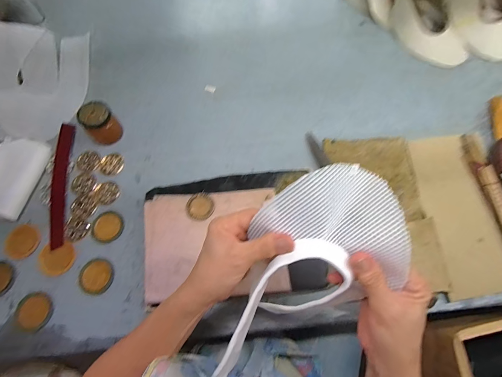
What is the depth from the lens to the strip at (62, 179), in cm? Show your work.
Edge pixels: (67, 123), (54, 250)
Real span parallel to the image plane ≈ 24.6 cm
Span in pixels = √((67 - 54)² + (250 - 123)²) = 128 px
Focal length ≈ 270 px
Distance from the camera = focal length × real span / span in pixels = 270 × 24.6 / 128 = 51.9 cm
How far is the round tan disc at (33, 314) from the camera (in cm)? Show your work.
Edge pixels: (33, 292), (33, 331)
Real span parallel to the image plane ≈ 6.3 cm
Span in pixels = 331 - 292 = 39 px
Distance from the camera = focal length × real span / span in pixels = 270 × 6.3 / 39 = 43.6 cm
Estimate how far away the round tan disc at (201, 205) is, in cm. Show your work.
Edge pixels: (185, 206), (214, 206)
Real span parallel to the image plane ≈ 4.9 cm
Span in pixels = 214 - 185 = 29 px
Distance from the camera = focal length × real span / span in pixels = 270 × 4.9 / 29 = 45.6 cm
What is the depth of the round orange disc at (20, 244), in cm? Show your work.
Edge pixels: (4, 241), (39, 241)
Real span parallel to the image plane ≈ 6.3 cm
Span in pixels = 39 - 4 = 35 px
Distance from the camera = focal length × real span / span in pixels = 270 × 6.3 / 35 = 48.6 cm
